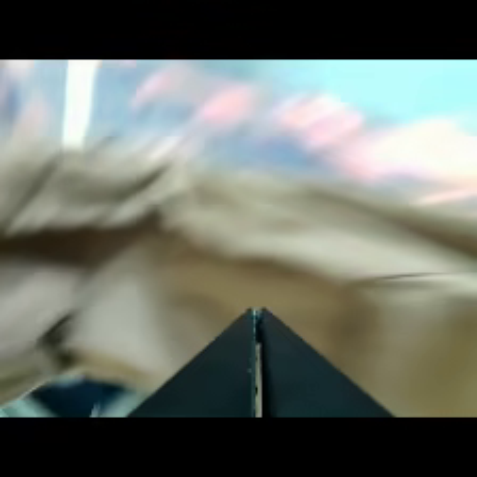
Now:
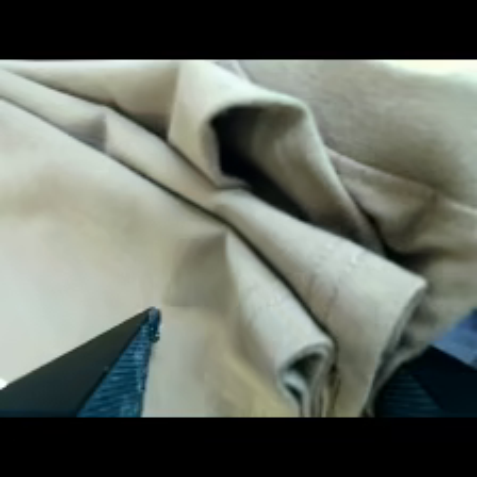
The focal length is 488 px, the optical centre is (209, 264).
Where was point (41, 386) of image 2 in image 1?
on the gripper
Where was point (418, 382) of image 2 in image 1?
on the gripper
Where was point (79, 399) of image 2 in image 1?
on the gripper
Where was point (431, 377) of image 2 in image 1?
on the gripper
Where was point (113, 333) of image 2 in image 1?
on the gripper
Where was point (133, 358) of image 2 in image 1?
on the gripper
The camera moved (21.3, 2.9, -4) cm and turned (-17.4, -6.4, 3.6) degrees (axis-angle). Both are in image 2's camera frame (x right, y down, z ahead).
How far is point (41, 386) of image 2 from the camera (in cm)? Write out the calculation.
Same point in image 1: it moves with the camera, so can't triangulate
Depth by eye ≈ 10.8 cm
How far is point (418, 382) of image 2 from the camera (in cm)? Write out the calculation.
Same point in image 1: it moves with the camera, so can't triangulate
Depth by eye ≈ 11.8 cm
